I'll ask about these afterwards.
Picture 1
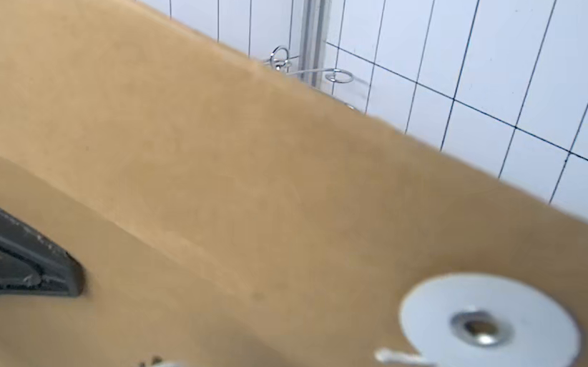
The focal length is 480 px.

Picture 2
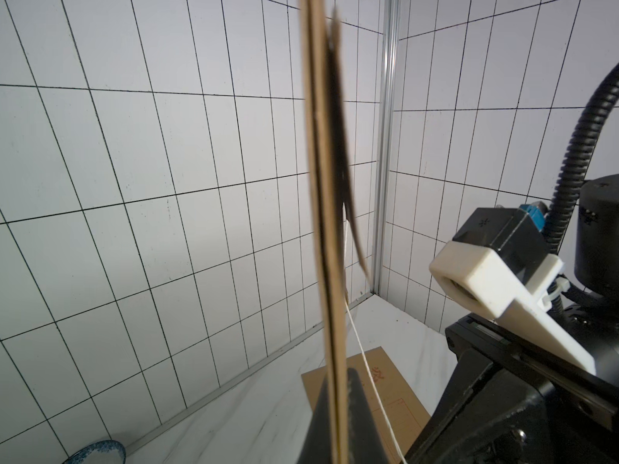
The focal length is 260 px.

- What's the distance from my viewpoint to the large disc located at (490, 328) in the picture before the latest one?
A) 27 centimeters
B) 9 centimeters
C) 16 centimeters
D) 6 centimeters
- B)
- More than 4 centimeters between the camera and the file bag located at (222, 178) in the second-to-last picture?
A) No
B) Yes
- B)
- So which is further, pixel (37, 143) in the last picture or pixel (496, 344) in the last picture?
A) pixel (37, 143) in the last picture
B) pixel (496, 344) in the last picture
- A)
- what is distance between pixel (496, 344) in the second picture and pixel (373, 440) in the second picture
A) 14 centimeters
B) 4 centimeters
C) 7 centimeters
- A)
